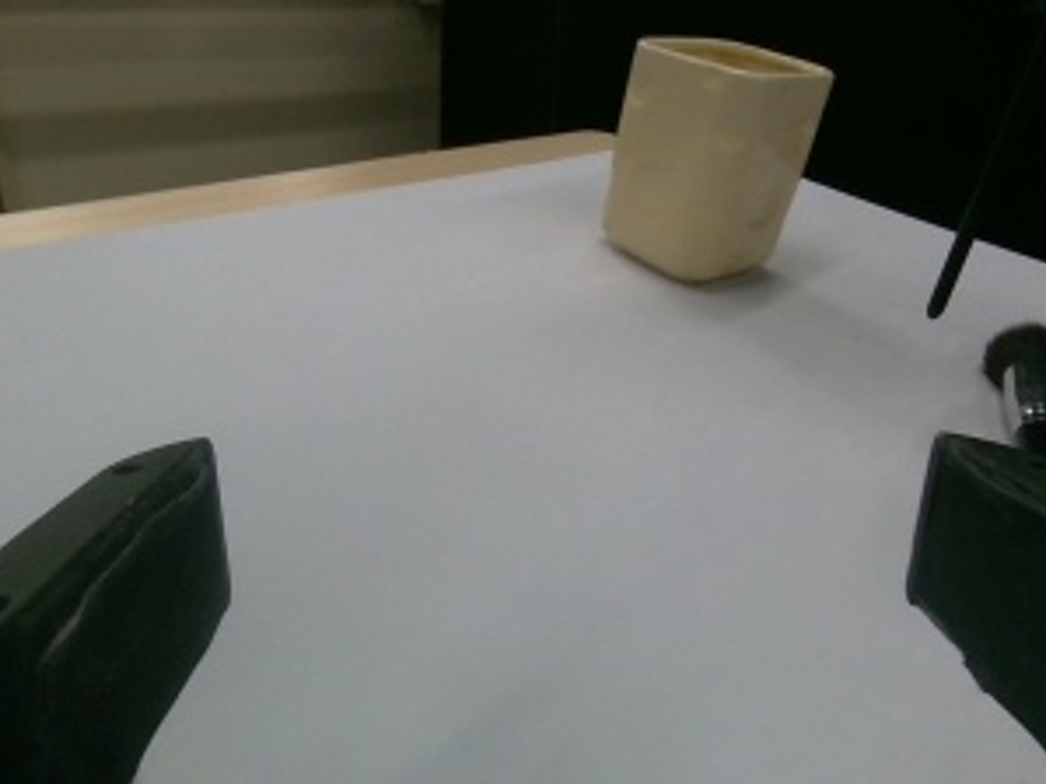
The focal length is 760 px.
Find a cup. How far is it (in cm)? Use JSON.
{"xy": [722, 110], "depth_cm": 35.5}
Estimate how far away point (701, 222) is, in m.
0.386
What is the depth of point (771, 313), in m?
0.395
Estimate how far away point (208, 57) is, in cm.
140.7
